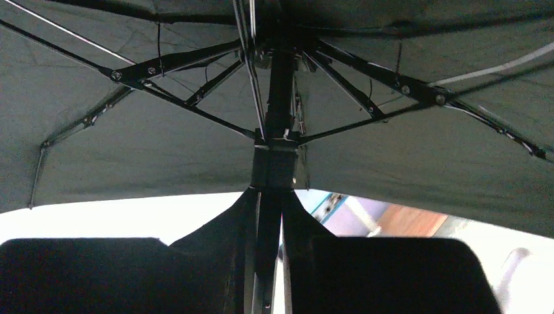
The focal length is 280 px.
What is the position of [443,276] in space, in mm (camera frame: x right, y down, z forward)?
(18, 13, 31)

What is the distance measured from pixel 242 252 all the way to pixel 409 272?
0.059 meters

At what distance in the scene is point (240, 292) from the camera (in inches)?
3.08

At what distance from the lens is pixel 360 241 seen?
0.033m

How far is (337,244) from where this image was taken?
1.31 inches

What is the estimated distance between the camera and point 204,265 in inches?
1.83

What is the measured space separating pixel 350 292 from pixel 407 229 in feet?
2.886

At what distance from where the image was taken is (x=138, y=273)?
33 mm

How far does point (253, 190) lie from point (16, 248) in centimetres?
10.2

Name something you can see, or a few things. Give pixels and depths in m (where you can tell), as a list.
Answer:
- runner (277,163): 0.139 m
- shaft (268,229): 0.135 m
- dark underside (130,137)

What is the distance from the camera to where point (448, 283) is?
30mm

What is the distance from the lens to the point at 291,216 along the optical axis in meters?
0.098

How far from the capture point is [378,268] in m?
0.032

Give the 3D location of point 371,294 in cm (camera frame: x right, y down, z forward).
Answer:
(0.9, 1.5, 3.0)
